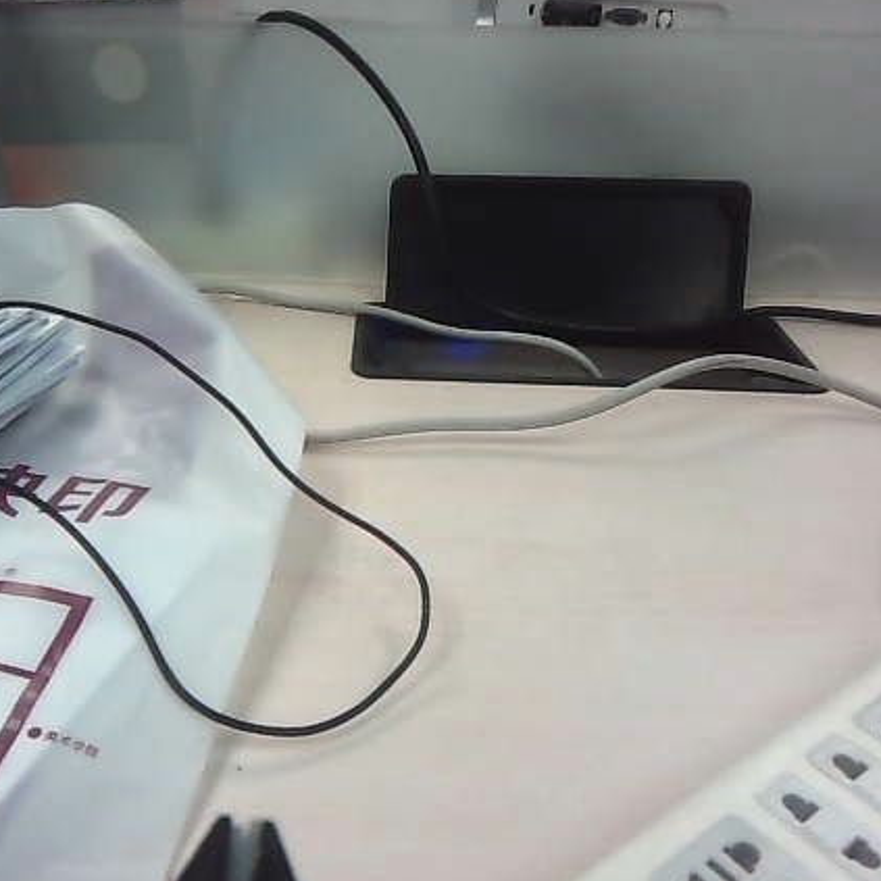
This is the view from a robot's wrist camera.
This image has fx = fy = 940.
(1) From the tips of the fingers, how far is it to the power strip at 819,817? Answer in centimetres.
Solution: 20.0
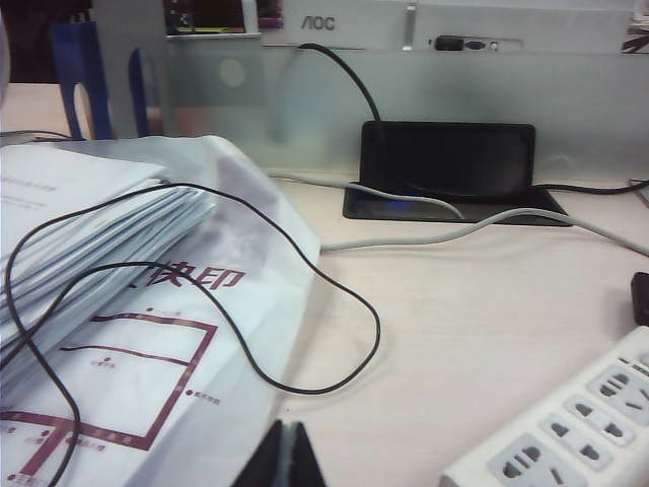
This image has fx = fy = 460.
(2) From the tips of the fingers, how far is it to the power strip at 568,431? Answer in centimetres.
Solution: 20.4
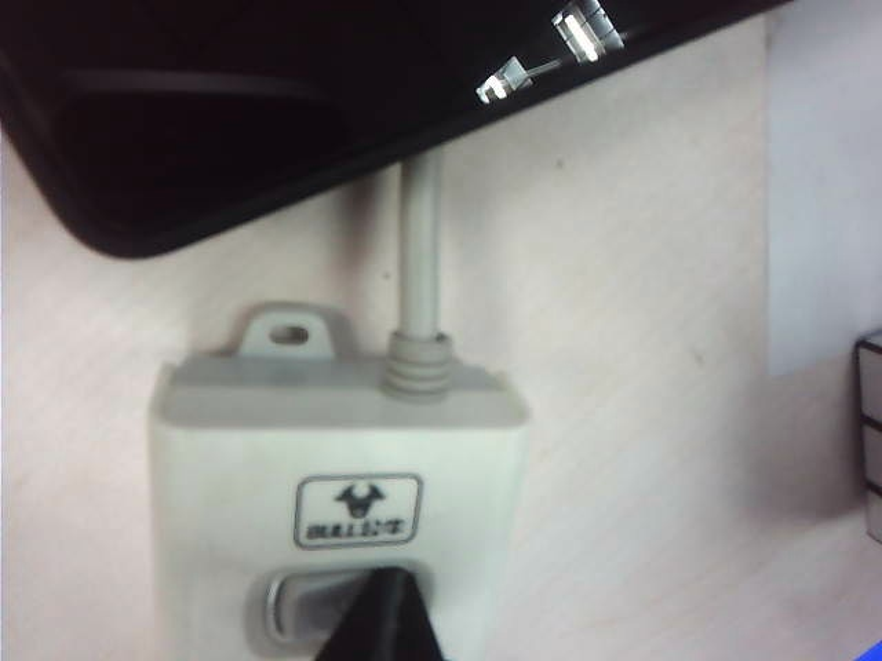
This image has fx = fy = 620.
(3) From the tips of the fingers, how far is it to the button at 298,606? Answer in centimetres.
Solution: 1.5
